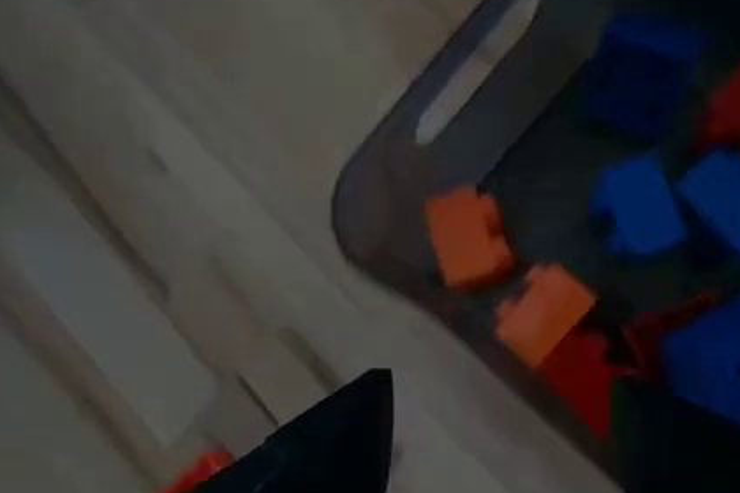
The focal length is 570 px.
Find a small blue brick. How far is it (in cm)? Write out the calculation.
Position in the image: (633, 199)
Edges: (616, 165), (651, 252)
Apparent span = √((651 − 616)² + (252 − 165)²) = 94 px
Physical span ≈ 3.1 cm
Distance from the camera = focal length × physical span / apparent span = 570 × 3.1 / 94 = 18.8 cm
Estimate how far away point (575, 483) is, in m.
0.223
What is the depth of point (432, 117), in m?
0.176
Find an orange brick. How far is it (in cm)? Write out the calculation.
Position in the image: (460, 212)
Edges: (453, 190), (483, 284)
Apparent span = √((483 − 453)² + (284 − 190)²) = 99 px
Physical span ≈ 3.5 cm
Distance from the camera = focal length × physical span / apparent span = 570 × 3.5 / 99 = 20.2 cm
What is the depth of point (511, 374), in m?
0.231
